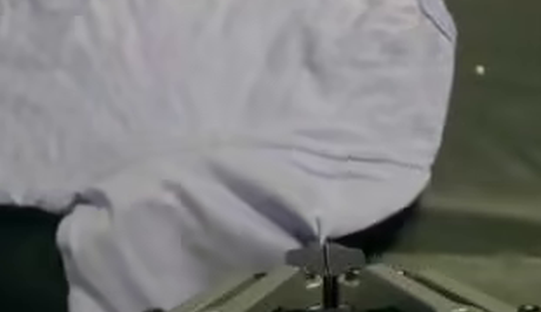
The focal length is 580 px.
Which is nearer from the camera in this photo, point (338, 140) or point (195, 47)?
point (338, 140)

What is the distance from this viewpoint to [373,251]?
0.289m

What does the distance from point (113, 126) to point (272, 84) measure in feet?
0.333

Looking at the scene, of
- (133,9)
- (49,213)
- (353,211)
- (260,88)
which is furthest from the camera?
(133,9)

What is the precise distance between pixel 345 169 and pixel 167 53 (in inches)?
6.22

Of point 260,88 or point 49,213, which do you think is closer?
point 49,213

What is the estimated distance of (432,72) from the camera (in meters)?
0.357

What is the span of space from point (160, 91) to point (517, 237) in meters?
0.228

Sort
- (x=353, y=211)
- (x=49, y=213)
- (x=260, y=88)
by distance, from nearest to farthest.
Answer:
(x=353, y=211), (x=49, y=213), (x=260, y=88)

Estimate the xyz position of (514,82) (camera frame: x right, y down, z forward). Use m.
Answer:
(0.151, -0.045, 0.346)

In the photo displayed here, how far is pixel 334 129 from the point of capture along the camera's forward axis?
1.098 ft

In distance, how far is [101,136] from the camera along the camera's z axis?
0.352 m

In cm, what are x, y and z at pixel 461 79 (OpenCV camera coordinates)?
(12.1, -4.8, 35.2)

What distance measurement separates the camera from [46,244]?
31.5cm

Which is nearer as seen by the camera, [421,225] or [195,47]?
[421,225]

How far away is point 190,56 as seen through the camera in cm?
38.9

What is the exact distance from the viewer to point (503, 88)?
34.4 cm

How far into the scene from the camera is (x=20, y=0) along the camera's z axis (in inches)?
17.53

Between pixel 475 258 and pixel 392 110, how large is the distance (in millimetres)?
102

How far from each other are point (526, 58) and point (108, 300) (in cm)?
28.5

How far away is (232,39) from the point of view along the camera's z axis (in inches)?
15.55

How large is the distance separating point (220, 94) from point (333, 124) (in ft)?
0.253

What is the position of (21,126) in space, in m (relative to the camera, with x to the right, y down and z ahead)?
(-0.155, -0.019, 0.364)
